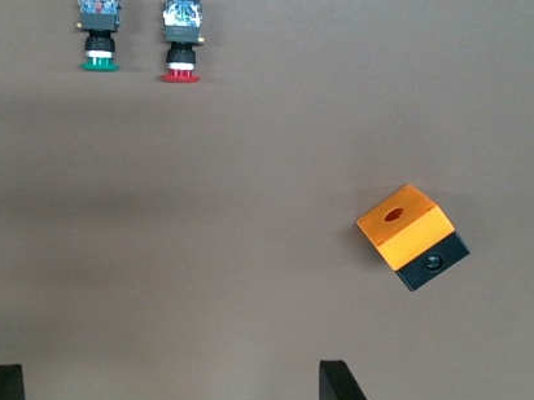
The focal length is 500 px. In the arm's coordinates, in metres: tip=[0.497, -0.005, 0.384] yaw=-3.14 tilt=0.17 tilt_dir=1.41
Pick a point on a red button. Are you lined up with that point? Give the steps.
Red button: pixel (180, 42)
Where the gripper would land: (201, 140)
Gap right in the image: about -0.018 m
Gap up in the image: about 0.102 m
Image right, in the arm's axes = (cos(yaw), sin(yaw)) = (cos(-3.14), sin(-3.14)) = (-1.000, -0.002)
Image up, in the arm's axes = (-sin(yaw), cos(yaw)) = (0.002, -1.000)
Move = gap right * image right + gap up * image up = -0.018 * (-1.000, -0.002) + 0.102 * (0.002, -1.000) = (0.018, -0.102) m
Target = tip + move = (0.497, -0.005) + (0.018, -0.102) = (0.515, -0.107) m
Distance to move = sqrt(0.018^2 + (-0.102)^2) = 0.104 m
Lined up (within 0.02 m)? 0.104 >= 0.02, so no
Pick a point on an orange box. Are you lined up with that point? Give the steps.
Orange box: pixel (410, 236)
Where the gripper would land: (201, 140)
Gap right in the image: about 0.206 m
Gap up in the image: about -0.082 m
Image right, in the arm's axes = (cos(yaw), sin(yaw)) = (cos(-3.14), sin(-3.14)) = (-1.000, -0.002)
Image up, in the arm's axes = (-sin(yaw), cos(yaw)) = (0.002, -1.000)
Move = gap right * image right + gap up * image up = 0.206 * (-1.000, -0.002) + (-0.082) * (0.002, -1.000) = (-0.206, 0.082) m
Target = tip + move = (0.497, -0.005) + (-0.206, 0.082) = (0.291, 0.077) m
Distance to move = sqrt((-0.206)^2 + 0.082^2) = 0.222 m
Lined up (within 0.02 m)? 0.222 >= 0.02, so no
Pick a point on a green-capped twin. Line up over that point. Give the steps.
Green-capped twin: pixel (99, 31)
Where the gripper would land: (201, 140)
Gap right in the image: about -0.097 m
Gap up in the image: about 0.112 m
Image right, in the arm's axes = (cos(yaw), sin(yaw)) = (cos(-3.14), sin(-3.14)) = (-1.000, -0.002)
Image up, in the arm's axes = (-sin(yaw), cos(yaw)) = (0.002, -1.000)
Move = gap right * image right + gap up * image up = -0.097 * (-1.000, -0.002) + 0.112 * (0.002, -1.000) = (0.097, -0.112) m
Target = tip + move = (0.497, -0.005) + (0.097, -0.112) = (0.594, -0.117) m
Distance to move = sqrt(0.097^2 + (-0.112)^2) = 0.148 m
Lined up already (within 0.02 m)? 0.148 >= 0.02, so no
